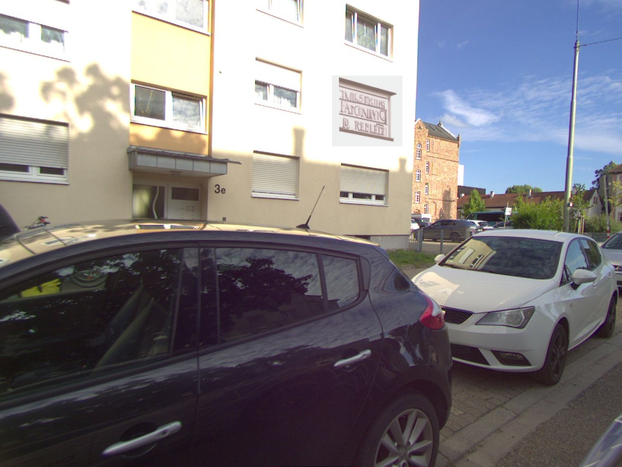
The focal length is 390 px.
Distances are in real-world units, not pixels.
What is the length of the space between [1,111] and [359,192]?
1074 cm

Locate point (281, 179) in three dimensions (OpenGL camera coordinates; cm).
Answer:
(-96, 171, -1262)

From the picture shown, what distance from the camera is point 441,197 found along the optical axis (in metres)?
73.3

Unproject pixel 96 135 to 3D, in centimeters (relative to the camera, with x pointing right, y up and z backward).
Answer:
(-521, 230, -944)

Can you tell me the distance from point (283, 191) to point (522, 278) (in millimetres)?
9364

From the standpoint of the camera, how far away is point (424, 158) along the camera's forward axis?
69434 millimetres

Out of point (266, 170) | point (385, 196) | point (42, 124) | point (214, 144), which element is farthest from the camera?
point (385, 196)

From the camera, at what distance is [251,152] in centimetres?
1179

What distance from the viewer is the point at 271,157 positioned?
12345 millimetres

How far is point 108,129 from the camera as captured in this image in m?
9.60

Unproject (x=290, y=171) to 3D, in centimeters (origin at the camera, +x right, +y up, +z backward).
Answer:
(-67, 198, -1279)

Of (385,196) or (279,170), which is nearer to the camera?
(279,170)

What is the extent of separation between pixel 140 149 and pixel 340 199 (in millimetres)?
7056

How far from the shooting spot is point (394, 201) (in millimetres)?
15468

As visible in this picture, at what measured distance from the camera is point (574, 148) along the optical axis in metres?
19.0

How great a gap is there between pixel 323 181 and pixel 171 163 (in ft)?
18.1

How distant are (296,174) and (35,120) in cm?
710

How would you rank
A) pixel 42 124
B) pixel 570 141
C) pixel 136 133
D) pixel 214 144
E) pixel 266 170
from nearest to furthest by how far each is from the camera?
1. pixel 42 124
2. pixel 136 133
3. pixel 214 144
4. pixel 266 170
5. pixel 570 141

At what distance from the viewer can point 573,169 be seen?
19.1 m

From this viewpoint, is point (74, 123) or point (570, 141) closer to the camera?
point (74, 123)

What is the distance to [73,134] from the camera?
9.18 meters

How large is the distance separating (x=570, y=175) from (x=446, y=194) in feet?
186

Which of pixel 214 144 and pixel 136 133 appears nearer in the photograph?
pixel 136 133
